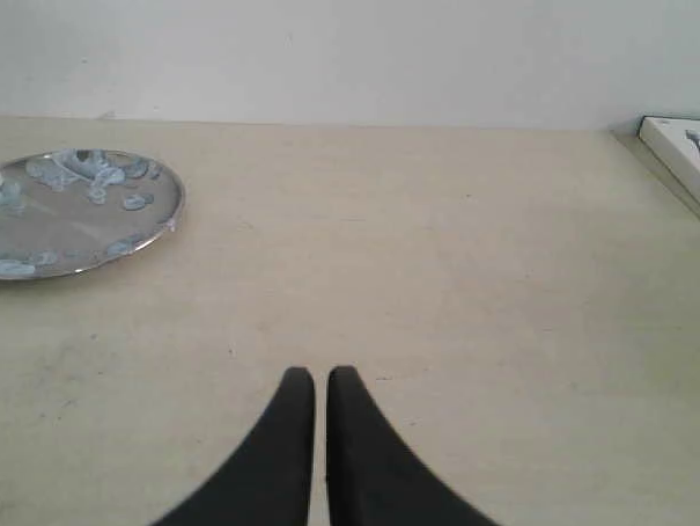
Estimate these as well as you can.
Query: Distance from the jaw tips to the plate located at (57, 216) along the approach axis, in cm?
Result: about 36.1 cm
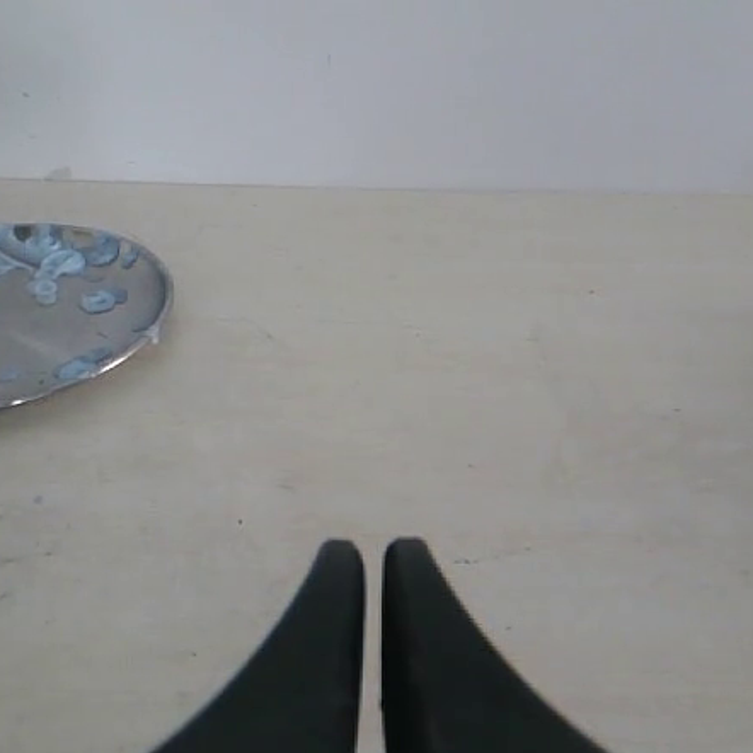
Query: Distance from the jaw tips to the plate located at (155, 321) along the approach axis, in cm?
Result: about 34.8 cm
